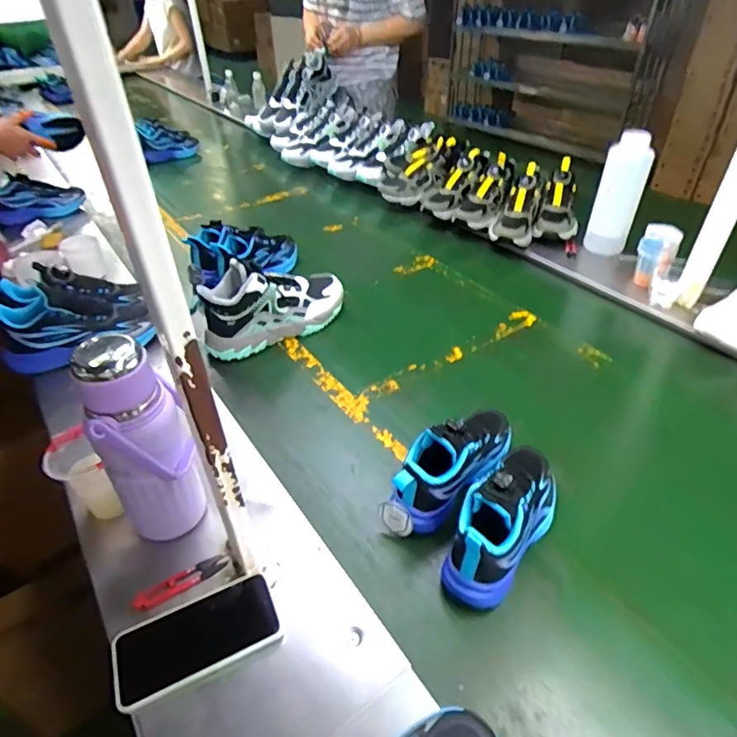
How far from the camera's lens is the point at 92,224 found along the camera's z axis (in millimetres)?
1485

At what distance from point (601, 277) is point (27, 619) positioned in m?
1.36

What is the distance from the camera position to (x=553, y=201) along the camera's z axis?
4.028ft

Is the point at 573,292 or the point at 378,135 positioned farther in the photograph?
the point at 378,135

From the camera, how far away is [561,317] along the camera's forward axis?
1.31 m

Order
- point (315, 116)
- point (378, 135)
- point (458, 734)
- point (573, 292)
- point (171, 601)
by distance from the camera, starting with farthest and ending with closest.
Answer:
point (315, 116), point (378, 135), point (573, 292), point (171, 601), point (458, 734)

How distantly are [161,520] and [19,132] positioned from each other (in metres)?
1.32

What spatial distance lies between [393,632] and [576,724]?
189 millimetres

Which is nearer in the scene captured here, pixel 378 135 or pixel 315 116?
pixel 378 135

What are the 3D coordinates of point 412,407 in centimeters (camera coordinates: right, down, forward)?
(7.2, 6.4, 81.0)

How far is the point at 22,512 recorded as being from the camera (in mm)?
1142

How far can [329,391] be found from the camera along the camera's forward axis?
855 millimetres

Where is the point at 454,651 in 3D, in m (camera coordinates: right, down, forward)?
(0.090, 0.296, 0.522)

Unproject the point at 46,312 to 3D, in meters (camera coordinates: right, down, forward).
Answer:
(-0.540, -0.094, 0.836)

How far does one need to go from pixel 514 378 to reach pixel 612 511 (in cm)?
26.4

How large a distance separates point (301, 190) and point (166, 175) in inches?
25.29

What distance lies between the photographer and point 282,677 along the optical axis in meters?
0.50

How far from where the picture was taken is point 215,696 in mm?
488

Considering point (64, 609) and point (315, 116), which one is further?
point (315, 116)

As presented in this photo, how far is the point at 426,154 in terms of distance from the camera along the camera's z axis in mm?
1451

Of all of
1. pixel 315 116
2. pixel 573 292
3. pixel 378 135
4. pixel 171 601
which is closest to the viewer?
pixel 171 601

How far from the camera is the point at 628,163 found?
1.09 meters

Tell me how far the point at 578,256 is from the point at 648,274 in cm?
21.2
